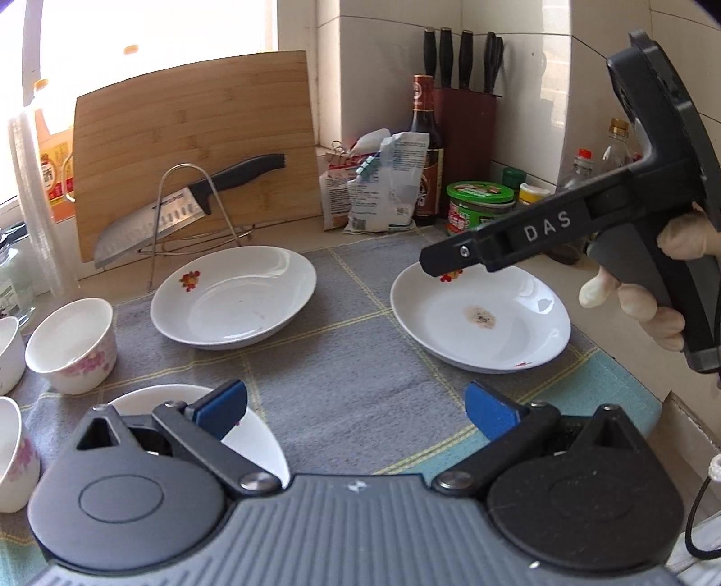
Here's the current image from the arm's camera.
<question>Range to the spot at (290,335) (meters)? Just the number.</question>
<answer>0.320</answer>
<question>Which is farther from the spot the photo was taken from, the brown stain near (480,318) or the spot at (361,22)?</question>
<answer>spot at (361,22)</answer>
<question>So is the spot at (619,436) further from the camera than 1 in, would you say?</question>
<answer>Yes.</answer>
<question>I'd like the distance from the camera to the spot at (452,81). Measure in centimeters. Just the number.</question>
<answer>50.1</answer>
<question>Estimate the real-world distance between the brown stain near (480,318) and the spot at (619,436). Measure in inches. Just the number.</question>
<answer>10.9</answer>
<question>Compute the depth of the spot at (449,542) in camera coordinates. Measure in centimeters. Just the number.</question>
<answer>4.4</answer>
